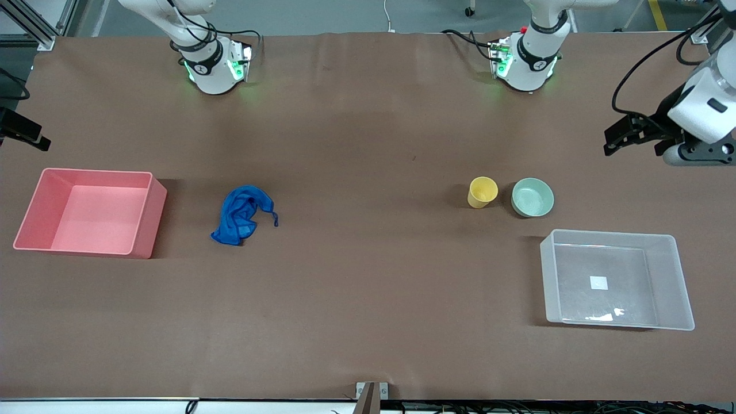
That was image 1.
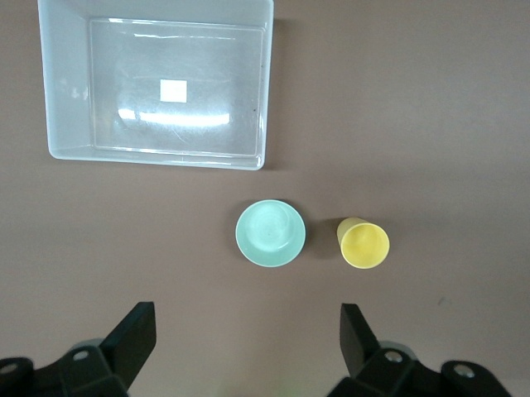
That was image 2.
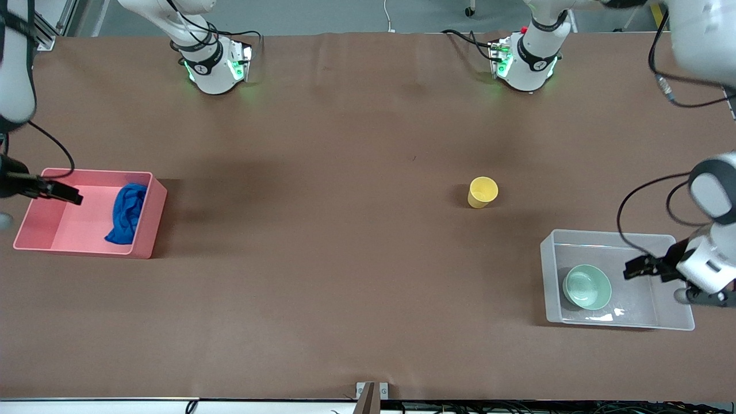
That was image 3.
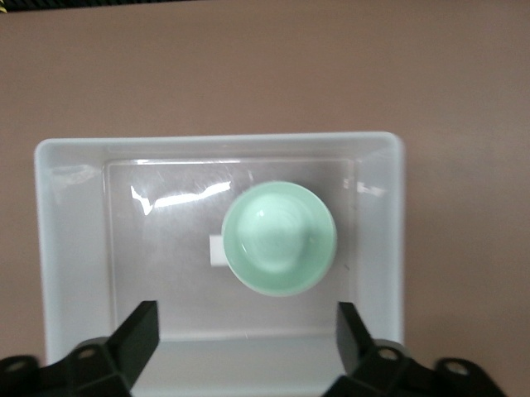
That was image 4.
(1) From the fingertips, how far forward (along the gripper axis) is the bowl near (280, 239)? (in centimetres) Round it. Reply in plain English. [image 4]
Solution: The bowl near (280, 239): 22 cm.
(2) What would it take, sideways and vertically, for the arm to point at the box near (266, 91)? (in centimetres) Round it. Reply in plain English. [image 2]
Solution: Translate 1 cm to the right and 19 cm up.
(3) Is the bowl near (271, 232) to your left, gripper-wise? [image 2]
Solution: No.
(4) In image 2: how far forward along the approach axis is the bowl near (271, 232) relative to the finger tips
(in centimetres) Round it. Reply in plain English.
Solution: 42 cm forward.
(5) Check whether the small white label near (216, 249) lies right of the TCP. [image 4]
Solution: No.
